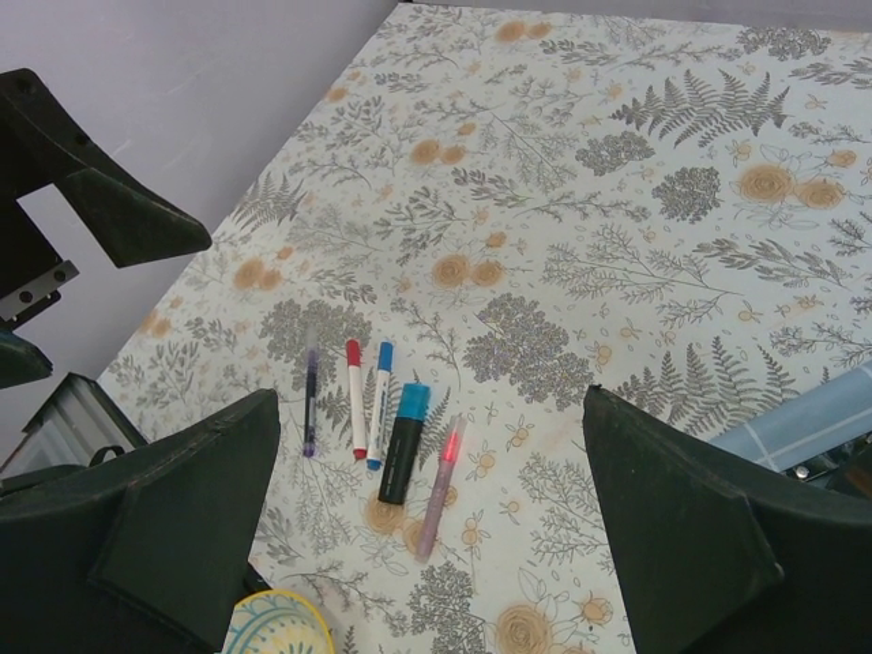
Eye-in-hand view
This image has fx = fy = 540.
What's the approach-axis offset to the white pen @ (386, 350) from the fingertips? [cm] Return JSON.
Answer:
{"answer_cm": 24.1}
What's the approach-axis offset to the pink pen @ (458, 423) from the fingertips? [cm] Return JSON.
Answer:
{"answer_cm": 15.6}
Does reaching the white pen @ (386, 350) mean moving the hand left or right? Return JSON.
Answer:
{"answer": "left"}
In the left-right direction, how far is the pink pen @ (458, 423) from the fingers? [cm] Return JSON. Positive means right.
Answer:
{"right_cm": 1.9}
